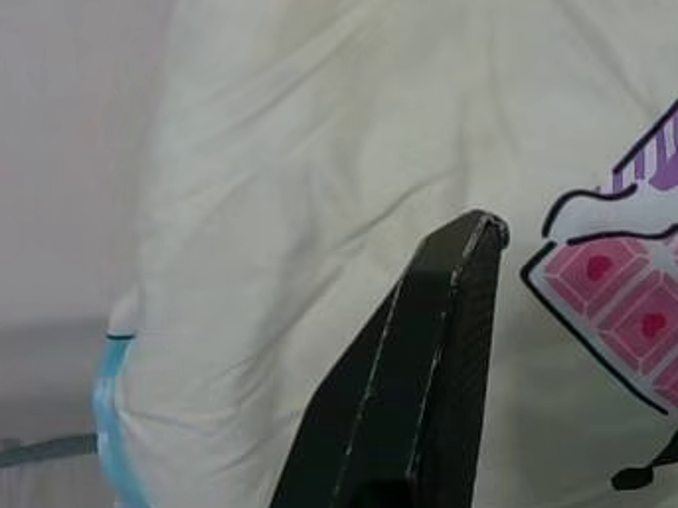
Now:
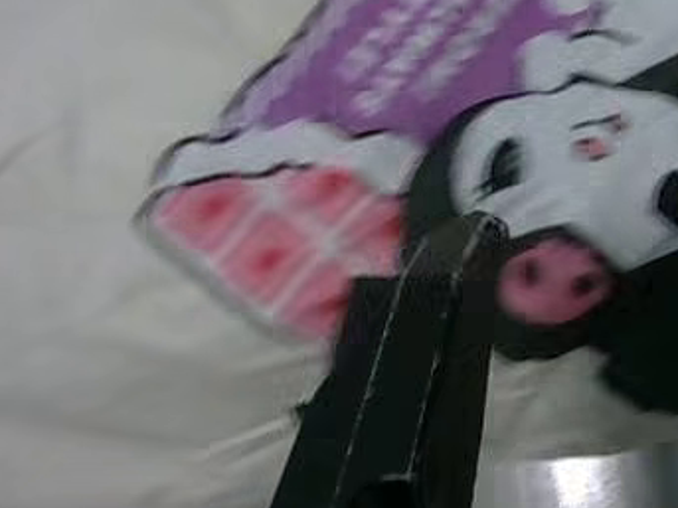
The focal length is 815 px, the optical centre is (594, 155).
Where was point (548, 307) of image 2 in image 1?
out of view
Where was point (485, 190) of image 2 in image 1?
out of view
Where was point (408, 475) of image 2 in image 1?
on the gripper
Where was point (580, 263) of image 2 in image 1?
out of view
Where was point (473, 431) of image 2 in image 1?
on the gripper
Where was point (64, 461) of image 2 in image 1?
out of view
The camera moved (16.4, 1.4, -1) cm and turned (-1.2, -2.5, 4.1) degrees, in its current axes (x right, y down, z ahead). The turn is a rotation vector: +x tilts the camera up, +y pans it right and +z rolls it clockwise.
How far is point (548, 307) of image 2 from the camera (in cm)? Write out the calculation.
In image 1: out of view, so can't triangulate
Estimated depth ≈ 32.6 cm
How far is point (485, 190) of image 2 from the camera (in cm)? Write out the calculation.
In image 1: out of view, so can't triangulate
Estimated depth ≈ 31.3 cm
